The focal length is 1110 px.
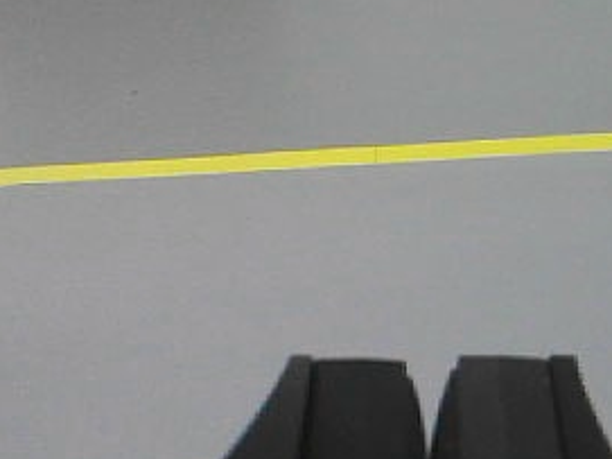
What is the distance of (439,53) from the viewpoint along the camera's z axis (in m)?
2.06

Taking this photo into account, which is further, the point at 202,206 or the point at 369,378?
the point at 202,206

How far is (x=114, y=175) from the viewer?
6.054 feet

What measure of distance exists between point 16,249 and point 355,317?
0.54 meters

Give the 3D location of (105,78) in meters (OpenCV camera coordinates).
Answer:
(-0.374, -0.285, 2.132)

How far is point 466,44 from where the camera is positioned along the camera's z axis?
2.08m

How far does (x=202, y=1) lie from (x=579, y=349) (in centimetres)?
132.4

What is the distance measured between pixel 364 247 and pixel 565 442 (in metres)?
1.49

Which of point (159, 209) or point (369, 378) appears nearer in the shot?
point (369, 378)

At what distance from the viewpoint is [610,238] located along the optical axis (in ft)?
5.08

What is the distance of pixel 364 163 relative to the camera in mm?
1780

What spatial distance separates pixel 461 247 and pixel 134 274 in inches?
18.23

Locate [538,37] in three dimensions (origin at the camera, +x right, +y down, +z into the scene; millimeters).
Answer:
(441, -365, 2069)

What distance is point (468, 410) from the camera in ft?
0.39

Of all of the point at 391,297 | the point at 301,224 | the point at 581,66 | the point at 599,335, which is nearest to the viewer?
the point at 599,335

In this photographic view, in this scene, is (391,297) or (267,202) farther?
(267,202)

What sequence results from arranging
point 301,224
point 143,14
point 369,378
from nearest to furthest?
point 369,378 → point 301,224 → point 143,14

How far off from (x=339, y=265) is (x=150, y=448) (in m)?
0.38

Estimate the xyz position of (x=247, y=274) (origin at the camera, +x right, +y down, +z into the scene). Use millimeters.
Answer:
(-81, 63, 1584)

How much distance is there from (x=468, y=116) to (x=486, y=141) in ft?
0.28

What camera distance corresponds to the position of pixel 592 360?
52.76 inches

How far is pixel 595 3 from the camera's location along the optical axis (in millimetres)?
2162

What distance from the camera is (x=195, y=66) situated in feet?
6.98
